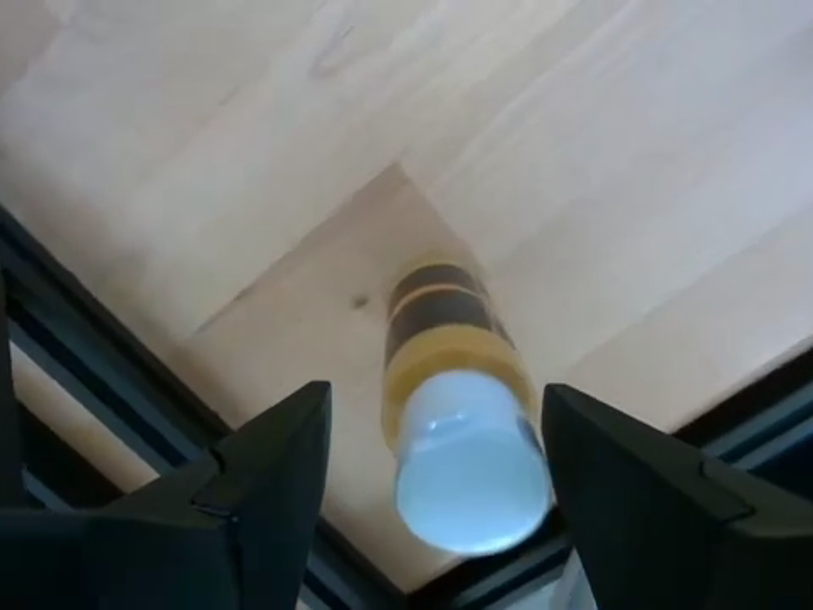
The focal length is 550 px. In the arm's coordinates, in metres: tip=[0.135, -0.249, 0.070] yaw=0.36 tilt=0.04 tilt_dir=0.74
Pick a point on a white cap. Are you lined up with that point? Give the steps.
White cap: at (471, 483)
Where the gripper would land: (435, 406)
Offset right in the picture ≈ 0.005 m
Offset up in the picture ≈ -0.005 m
Picture right, in the arm's axes = (cos(yaw), sin(yaw)) = (cos(0.36), sin(0.36)) = (0.936, 0.352)
Picture up, in the arm's axes = (-sin(yaw), cos(yaw)) = (-0.352, 0.936)
Move = offset right × picture right + offset up × picture up = 0.005 × (0.936, 0.352) + (-0.005) × (-0.352, 0.936) = (0.006, -0.003) m
Target = tip + move = (0.135, -0.249) + (0.006, -0.003) = (0.141, -0.252) m
Length of the move = √(0.006² + (-0.003)²) = 0.007 m
Lined up (within 0.02 m)? 0.007 < 0.02, so yes
